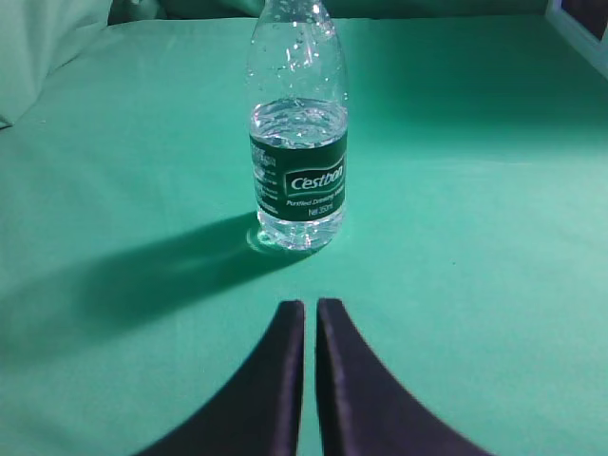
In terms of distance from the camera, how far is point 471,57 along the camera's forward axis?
56.8cm

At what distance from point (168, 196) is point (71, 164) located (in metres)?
0.106

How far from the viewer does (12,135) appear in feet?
1.485

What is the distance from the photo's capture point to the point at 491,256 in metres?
0.310

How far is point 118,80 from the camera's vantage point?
1.796 ft

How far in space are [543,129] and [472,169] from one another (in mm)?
101

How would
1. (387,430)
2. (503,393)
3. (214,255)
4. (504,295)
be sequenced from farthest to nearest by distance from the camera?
(214,255) → (504,295) → (503,393) → (387,430)

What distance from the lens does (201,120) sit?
470 mm

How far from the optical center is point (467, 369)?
0.248 meters

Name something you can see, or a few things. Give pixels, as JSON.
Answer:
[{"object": "clear water bottle", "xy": [296, 142]}]

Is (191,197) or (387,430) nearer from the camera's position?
(387,430)

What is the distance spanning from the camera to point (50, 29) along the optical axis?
0.522 meters

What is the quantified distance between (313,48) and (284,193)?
84 mm

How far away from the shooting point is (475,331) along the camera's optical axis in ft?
0.872

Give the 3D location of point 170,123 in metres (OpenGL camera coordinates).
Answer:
(-0.133, 0.088, -0.466)

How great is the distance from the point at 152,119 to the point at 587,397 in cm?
42.2

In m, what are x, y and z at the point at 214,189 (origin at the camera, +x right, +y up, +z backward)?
(-0.073, 0.019, -0.379)

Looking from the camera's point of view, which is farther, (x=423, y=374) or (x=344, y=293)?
(x=344, y=293)
